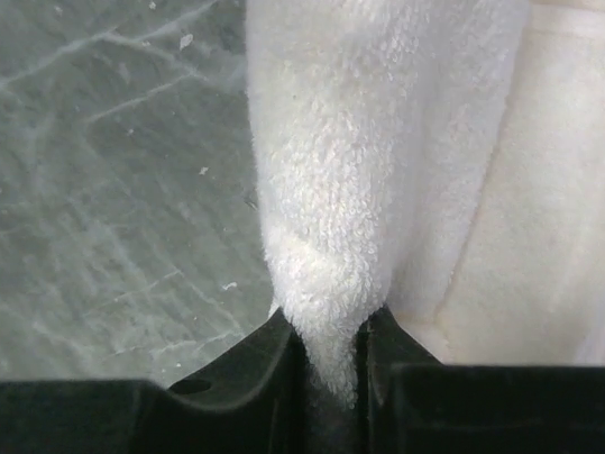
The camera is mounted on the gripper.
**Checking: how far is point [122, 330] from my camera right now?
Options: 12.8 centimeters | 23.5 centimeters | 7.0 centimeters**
23.5 centimeters

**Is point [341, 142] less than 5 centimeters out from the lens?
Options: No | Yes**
No

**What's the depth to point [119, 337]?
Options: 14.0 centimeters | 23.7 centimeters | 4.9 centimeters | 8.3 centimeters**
23.7 centimeters

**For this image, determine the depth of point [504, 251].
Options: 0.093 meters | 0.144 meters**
0.144 meters

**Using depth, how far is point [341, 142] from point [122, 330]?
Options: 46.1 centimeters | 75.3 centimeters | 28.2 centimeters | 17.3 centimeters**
17.3 centimeters

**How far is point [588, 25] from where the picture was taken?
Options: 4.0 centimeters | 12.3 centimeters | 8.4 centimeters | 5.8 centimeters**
12.3 centimeters

